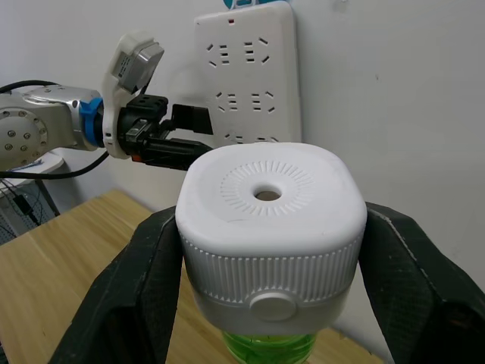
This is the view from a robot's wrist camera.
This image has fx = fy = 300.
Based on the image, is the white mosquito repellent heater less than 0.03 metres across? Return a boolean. false
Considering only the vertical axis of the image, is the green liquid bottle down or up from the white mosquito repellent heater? down
